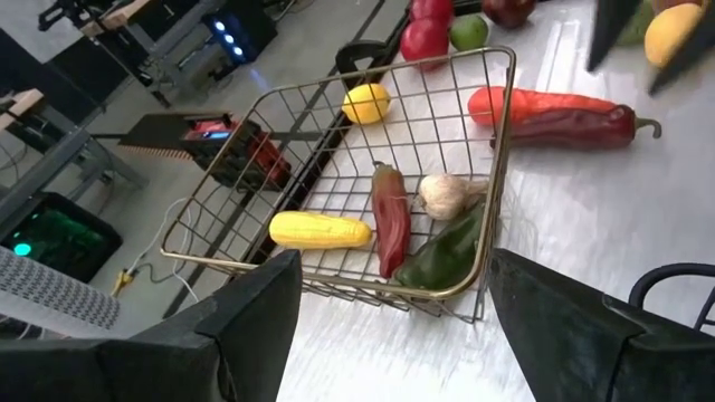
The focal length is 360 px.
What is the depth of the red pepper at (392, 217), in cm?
35.0
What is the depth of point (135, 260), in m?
2.166
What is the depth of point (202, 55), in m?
3.355
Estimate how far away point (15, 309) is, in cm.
110.8
